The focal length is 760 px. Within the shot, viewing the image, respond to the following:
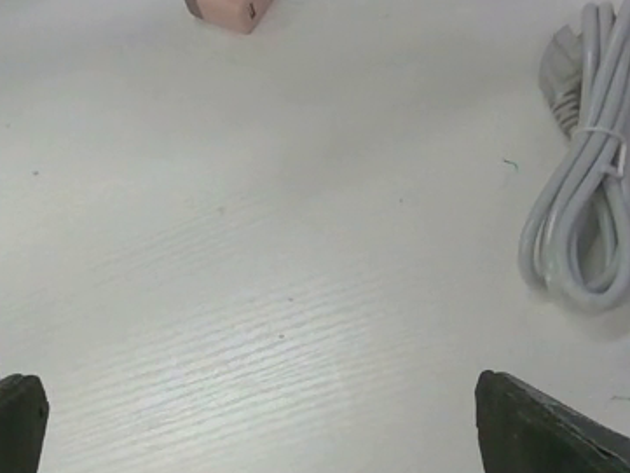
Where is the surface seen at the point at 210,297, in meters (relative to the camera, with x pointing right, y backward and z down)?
(-0.058, -0.409, 0.034)

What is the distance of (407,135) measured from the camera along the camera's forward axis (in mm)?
431

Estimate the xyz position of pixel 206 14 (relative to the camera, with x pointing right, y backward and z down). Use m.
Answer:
(-0.068, -0.478, -0.137)

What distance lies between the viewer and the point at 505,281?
0.386 metres

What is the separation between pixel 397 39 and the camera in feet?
1.508

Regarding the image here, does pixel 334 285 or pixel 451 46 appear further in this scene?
pixel 451 46

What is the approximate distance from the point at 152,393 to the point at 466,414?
0.531ft

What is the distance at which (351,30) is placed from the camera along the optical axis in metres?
0.469

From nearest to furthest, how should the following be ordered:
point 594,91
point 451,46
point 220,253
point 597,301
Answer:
point 597,301 → point 594,91 → point 220,253 → point 451,46

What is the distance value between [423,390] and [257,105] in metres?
0.197

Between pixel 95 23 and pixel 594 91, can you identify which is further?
pixel 95 23

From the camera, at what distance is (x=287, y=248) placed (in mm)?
415

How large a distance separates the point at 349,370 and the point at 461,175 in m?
0.122

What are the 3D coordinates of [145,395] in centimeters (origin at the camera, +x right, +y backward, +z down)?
(-9.0, -39.1, 8.5)

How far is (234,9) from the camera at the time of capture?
461mm

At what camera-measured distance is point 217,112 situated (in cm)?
46.1

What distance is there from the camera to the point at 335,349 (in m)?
0.385

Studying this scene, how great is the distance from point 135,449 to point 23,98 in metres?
0.250

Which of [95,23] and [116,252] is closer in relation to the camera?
[116,252]

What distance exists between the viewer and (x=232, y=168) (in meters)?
0.442

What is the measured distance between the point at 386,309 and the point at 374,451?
73 millimetres

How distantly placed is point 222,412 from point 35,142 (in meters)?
0.221

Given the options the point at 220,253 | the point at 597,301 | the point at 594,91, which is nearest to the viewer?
the point at 597,301
